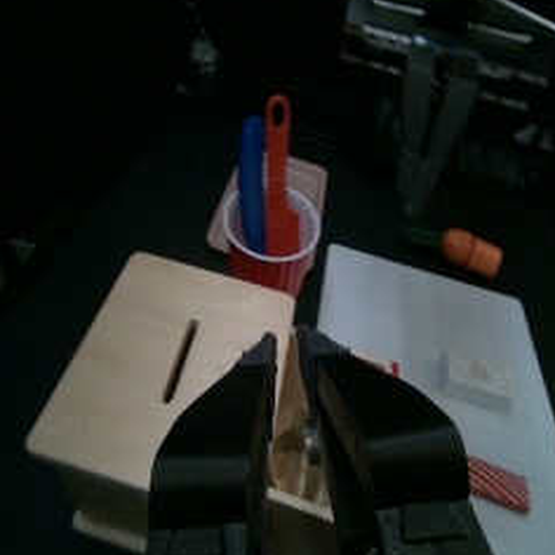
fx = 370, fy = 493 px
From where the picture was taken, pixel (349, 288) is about 47.8 centimetres away.
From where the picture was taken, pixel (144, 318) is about 28.4 centimetres away.
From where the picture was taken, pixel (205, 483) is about 7.0 centimetres away.
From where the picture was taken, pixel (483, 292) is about 50.0 centimetres away.
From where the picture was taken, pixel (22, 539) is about 29.3 centimetres away.
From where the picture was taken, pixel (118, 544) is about 28.9 centimetres away.
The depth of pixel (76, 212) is 50.2 centimetres.
